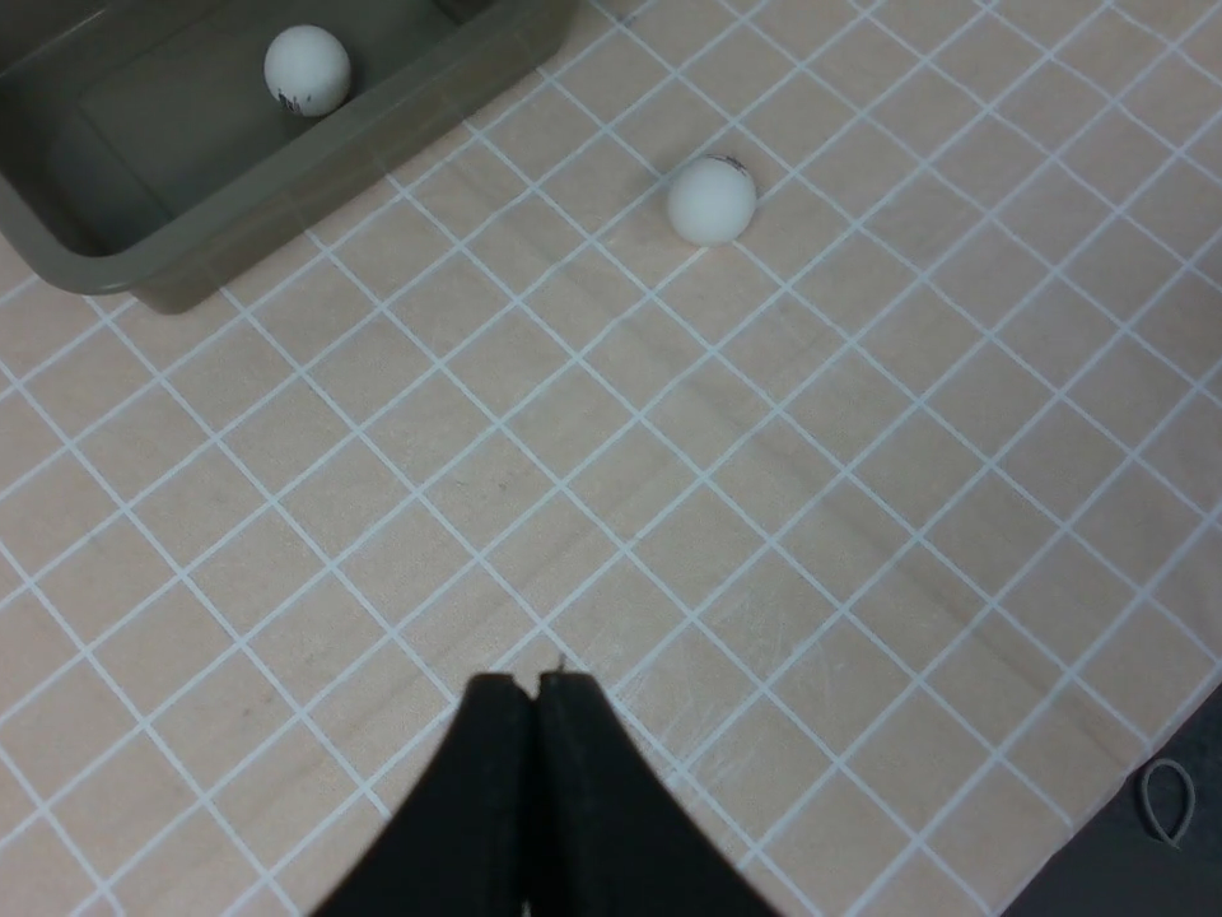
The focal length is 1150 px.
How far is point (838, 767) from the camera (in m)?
0.451
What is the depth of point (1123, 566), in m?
0.480
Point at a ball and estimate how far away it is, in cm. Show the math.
Position in the image: (306, 59)
Edges: (265, 70), (349, 70)
Apparent span = 349 - 265 = 84 px
Real span ≈ 3.8 cm
Depth = focal length · real span / apparent span = 1150 · 3.8 / 84 = 52.0 cm
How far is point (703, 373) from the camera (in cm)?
51.0
